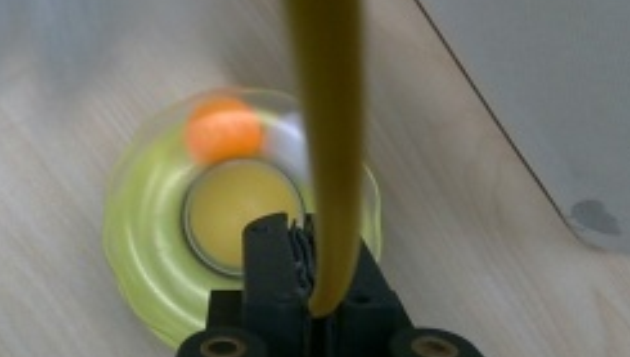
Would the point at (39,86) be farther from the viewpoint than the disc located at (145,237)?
yes
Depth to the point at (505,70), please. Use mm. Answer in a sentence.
The point at (505,70) sits 215 millimeters from the camera.
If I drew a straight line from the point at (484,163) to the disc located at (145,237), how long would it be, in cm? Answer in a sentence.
The vector from the point at (484,163) to the disc located at (145,237) has a length of 14.8 centimeters.
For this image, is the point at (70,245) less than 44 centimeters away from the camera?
yes
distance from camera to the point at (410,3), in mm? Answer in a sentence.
In this image, the depth of the point at (410,3) is roughly 241 millimeters.
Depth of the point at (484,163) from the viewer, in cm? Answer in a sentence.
Looking through the camera, the point at (484,163) is about 24.4 centimeters away.
